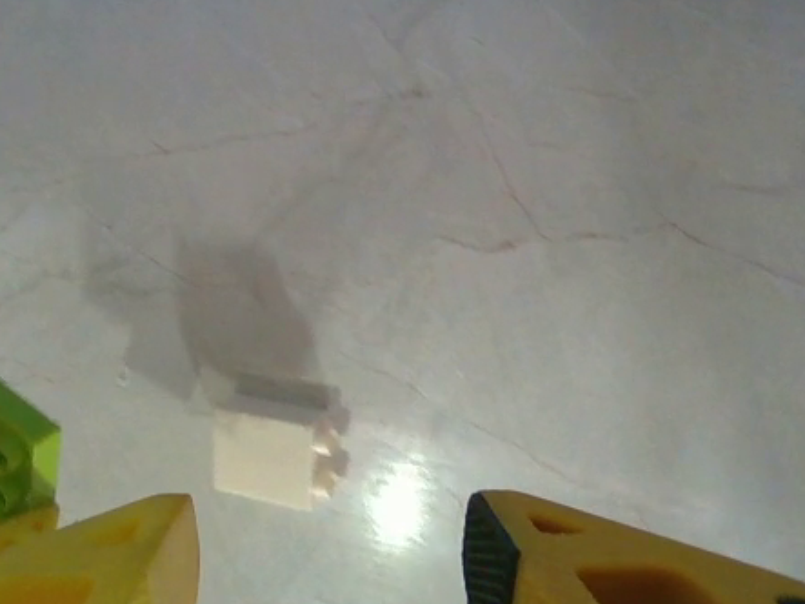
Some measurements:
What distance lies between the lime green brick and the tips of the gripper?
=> roughly 13.6 centimetres
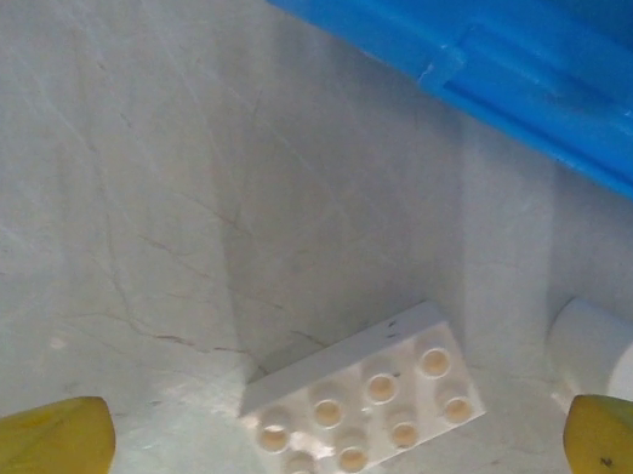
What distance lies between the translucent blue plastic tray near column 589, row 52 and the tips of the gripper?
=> roughly 8.3 centimetres
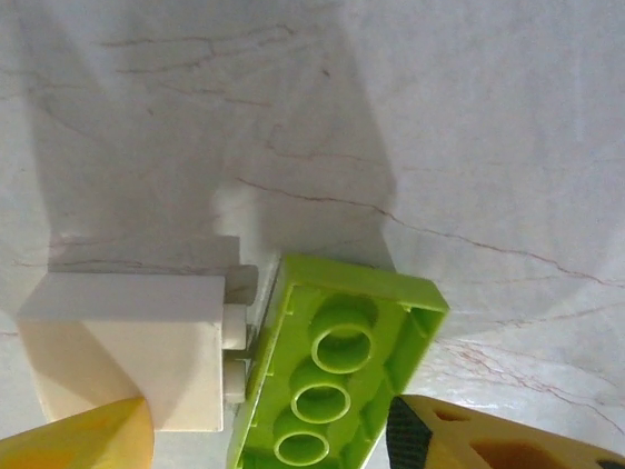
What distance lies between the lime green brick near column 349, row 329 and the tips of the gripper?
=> roughly 2.6 centimetres
